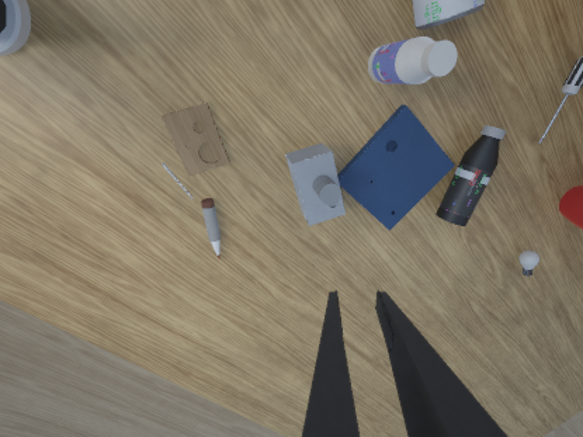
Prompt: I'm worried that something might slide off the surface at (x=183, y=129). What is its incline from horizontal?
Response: 0°

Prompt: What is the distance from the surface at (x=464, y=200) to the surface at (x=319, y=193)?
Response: 0.25 metres

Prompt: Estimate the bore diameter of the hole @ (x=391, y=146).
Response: 0.02 metres

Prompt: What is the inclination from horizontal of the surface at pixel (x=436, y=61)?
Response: 2°

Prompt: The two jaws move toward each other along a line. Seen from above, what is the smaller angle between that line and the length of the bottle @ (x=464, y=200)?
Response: 73°

